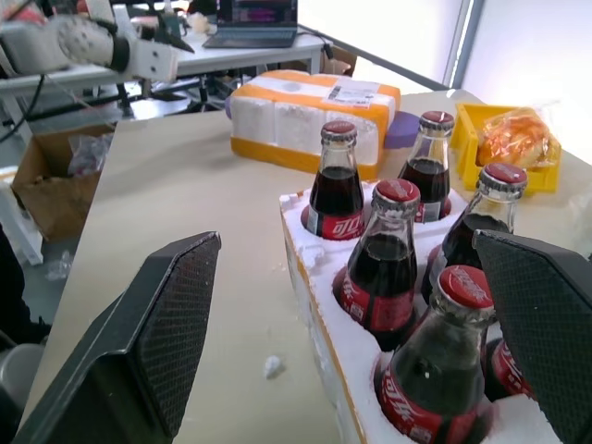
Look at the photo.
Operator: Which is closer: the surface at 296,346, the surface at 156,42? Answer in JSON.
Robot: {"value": "surface at 296,346"}
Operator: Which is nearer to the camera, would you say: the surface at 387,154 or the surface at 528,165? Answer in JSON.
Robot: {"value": "surface at 528,165"}
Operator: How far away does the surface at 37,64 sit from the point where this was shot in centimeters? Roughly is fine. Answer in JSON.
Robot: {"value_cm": 42}
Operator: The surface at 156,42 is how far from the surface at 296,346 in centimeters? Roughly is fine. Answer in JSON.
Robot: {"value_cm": 44}
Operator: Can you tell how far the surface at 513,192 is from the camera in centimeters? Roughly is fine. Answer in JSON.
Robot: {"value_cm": 23}
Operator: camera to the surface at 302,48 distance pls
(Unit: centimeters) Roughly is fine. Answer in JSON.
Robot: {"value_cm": 143}
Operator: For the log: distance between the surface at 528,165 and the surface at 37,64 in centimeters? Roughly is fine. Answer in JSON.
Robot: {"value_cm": 65}
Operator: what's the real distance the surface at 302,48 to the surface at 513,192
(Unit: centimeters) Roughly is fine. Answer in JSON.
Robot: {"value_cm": 138}
